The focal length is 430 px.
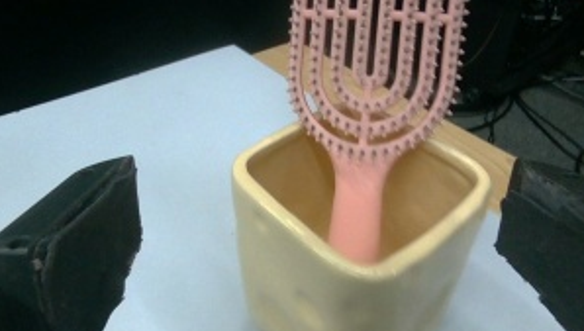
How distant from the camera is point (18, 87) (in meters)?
0.504

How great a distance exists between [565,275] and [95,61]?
0.588m

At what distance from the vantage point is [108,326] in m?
0.235

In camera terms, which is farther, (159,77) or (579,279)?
(159,77)

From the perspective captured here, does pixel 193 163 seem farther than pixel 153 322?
Yes

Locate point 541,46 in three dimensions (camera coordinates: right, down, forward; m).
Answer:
(0.924, -0.444, 1.596)

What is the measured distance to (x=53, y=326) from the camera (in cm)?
6.1

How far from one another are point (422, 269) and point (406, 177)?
63 mm

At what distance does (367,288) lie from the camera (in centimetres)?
13.5

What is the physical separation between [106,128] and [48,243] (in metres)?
0.352

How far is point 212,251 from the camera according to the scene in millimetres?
276

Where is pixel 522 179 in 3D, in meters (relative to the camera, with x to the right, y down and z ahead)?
(0.045, 0.003, 0.085)

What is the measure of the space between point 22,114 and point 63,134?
2.58 inches

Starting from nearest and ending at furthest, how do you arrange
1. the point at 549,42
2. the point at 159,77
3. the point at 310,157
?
1. the point at 310,157
2. the point at 159,77
3. the point at 549,42

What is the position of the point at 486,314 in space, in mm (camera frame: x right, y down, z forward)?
(109, 84, 244)

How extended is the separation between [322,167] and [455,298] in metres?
0.116

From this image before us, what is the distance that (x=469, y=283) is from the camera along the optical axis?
0.852 ft

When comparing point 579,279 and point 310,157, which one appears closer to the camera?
point 579,279

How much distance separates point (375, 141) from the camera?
0.180 meters

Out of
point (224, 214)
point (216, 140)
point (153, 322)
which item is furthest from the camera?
point (216, 140)

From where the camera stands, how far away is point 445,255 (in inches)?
6.10

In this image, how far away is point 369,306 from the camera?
0.462 ft

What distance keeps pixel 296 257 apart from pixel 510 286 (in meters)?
0.173
